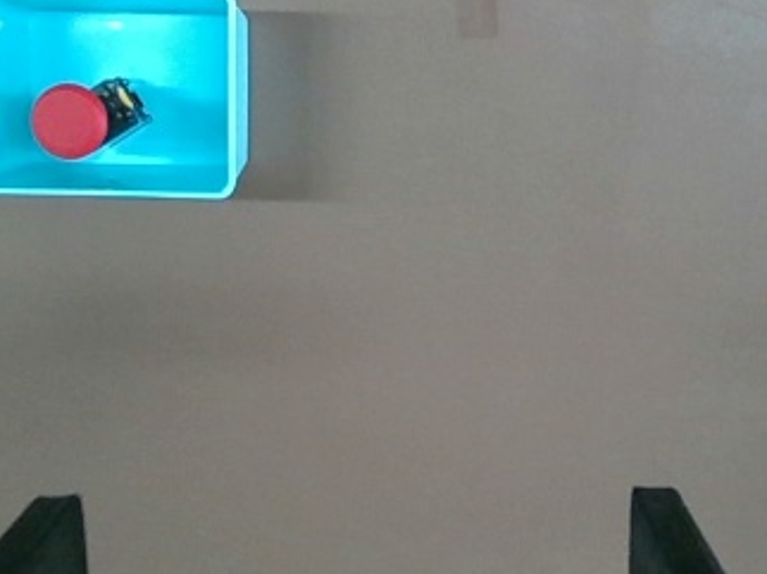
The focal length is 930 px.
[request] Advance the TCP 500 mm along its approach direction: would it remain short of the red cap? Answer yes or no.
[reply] No.
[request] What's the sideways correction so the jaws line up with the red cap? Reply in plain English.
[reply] In the left-right direction, the red cap is displaced from the claw by 169 mm left.
